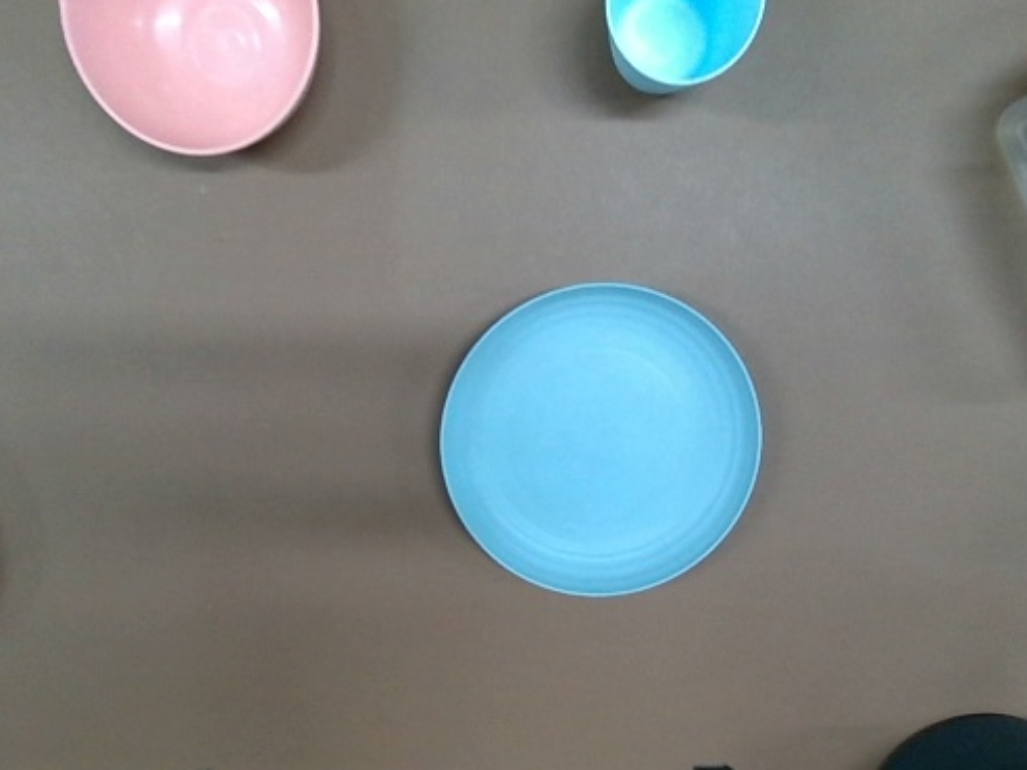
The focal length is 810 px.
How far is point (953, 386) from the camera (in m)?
0.505
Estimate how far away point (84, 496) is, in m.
0.545
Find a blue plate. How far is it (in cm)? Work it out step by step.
Pixel: (600, 421)
Endpoints: (442, 439), (761, 439)
Span in pixels = 761 − 442 = 319 px
Physical span ≈ 20.4 cm
Distance = focal length × physical span ÷ span in pixels = 810 × 20.4 ÷ 319 = 51.8 cm
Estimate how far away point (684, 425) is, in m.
0.516
